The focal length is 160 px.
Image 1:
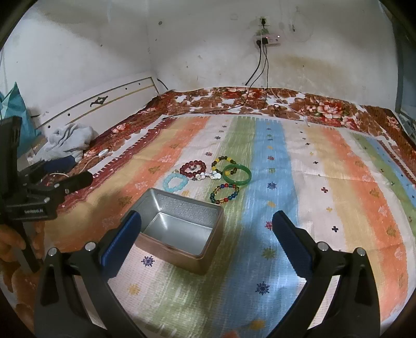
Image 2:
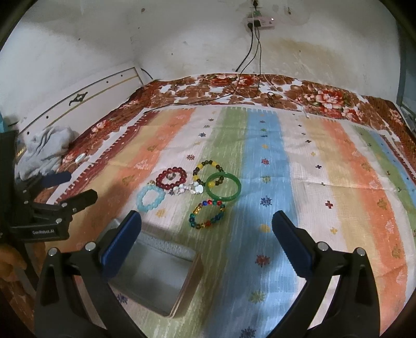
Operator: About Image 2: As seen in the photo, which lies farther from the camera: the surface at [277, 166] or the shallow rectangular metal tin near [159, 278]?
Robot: the surface at [277, 166]
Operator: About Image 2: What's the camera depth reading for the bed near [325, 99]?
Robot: 0.63 m
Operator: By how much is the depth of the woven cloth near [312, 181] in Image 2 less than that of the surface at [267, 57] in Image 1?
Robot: 0.55 m
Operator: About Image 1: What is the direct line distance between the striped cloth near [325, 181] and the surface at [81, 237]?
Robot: 0.60 m
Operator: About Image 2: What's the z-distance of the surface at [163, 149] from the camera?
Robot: 0.46 m
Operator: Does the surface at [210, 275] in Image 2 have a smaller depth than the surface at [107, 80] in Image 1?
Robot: yes
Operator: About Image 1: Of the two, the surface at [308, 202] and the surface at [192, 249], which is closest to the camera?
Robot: the surface at [192, 249]
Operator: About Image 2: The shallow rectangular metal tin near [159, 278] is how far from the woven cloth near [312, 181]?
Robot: 0.35 m
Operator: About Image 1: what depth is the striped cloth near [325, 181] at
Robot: 0.33 m
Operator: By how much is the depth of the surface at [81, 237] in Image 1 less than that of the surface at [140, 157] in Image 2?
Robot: 0.19 m
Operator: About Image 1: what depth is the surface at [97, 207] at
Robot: 0.32 m
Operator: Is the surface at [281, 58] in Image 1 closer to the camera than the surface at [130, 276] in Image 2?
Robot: no
